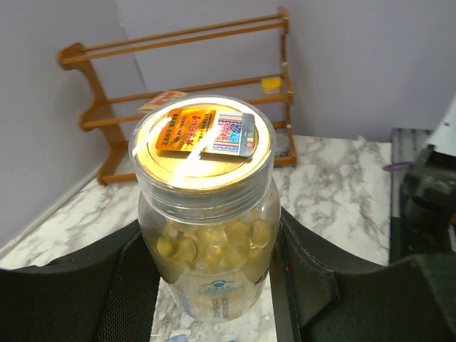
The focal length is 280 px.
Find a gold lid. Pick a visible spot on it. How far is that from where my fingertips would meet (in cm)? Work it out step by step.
Where the fingertips would meet: at (217, 209), depth ≈ 14.9 cm
Gold lid: at (181, 170), depth ≈ 6.4 cm
Ahead = object depth - fingertip depth = 6.4 - 14.9 = -8.5 cm
Right of the fingertips ≈ -0.4 cm
Down from the fingertips ≈ -1.9 cm
Straight-line distance = √(ahead² + right² + down²) = √((-8.5)² + (-0.4)² + (-1.9)²) = 8.7 cm
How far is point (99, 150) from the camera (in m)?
0.794
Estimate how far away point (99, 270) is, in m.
0.068
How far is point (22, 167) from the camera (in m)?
0.614
